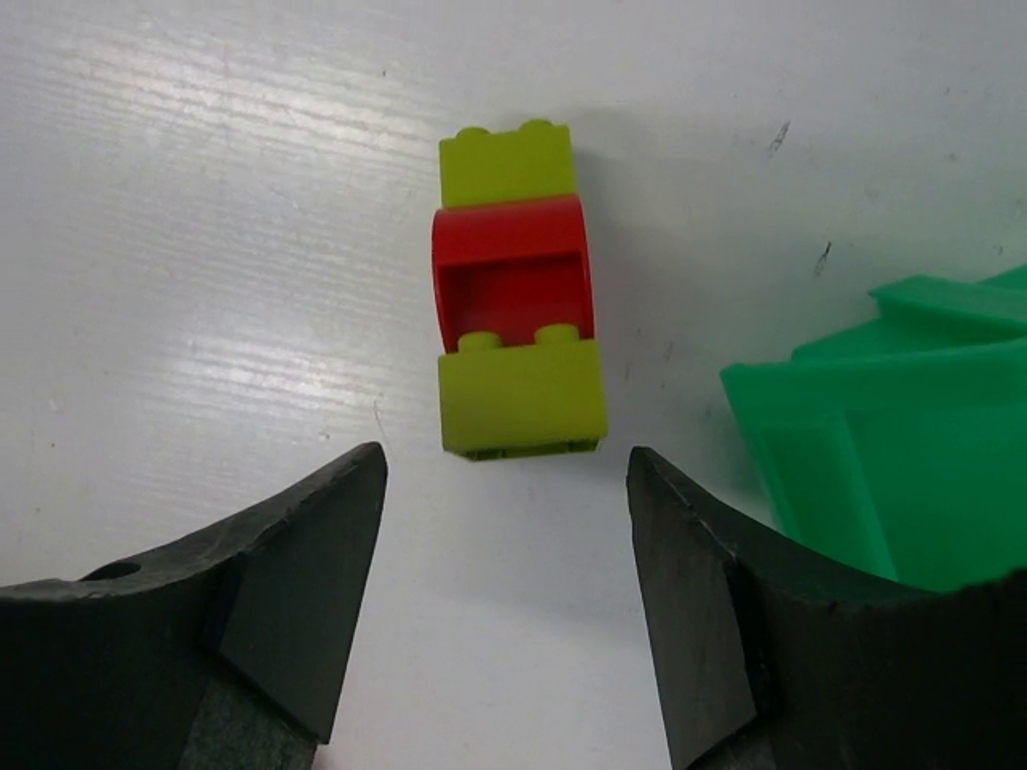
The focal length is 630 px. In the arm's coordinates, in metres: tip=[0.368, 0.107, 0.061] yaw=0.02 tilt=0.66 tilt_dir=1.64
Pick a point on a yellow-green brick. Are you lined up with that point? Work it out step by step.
Yellow-green brick: at (525, 164)
Spot straight below the gripper: (517, 410)
Gap right in the picture ~ 0.005 m
Gap up in the picture ~ 0.068 m
Picture right, in the arm's axes = (cos(yaw), sin(yaw)) = (cos(0.02), sin(0.02)) = (1.000, 0.020)
Picture up, in the arm's axes = (-sin(yaw), cos(yaw)) = (-0.020, 1.000)
Move = gap right * picture right + gap up * picture up = 0.005 * (1.000, 0.020) + 0.068 * (-0.020, 1.000) = (0.004, 0.068) m
Goal = tip + move = (0.368, 0.107) + (0.004, 0.068) = (0.372, 0.175) m
Distance to move = sqrt(0.004**2 + 0.068**2) = 0.068 m
Lined up (within 0.02 m)? 0.068 >= 0.02, so no
